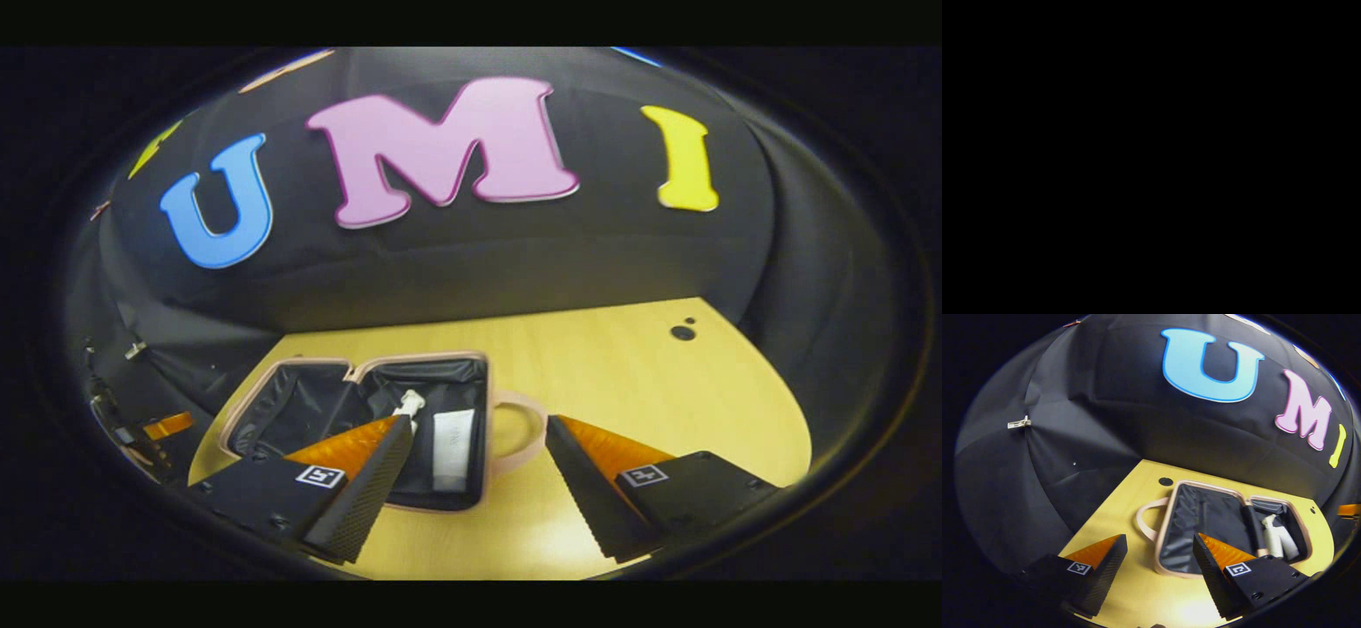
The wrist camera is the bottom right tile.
1. Give me the range from the camera to the suitcase at pixel 1188,527. No need to be exact. Tell me briefly.
Depth: 29 cm.
2. Which one's further back, the point at 1225,396 or the point at 1245,458? Answer in a sentence.
The point at 1245,458 is the farther one.
3. Which lies at the greater depth: the point at 1256,417 or the point at 1054,518? Answer in a sentence.
The point at 1054,518 is the more distant one.
4. Quick one: depth of the point at 1103,505? No need to be exact. Tell me briefly.
Roughly 38 cm.
5. How far does the camera sit from the point at 1075,422? No need to be exact. Answer in a sentence.
It's 47 cm away.
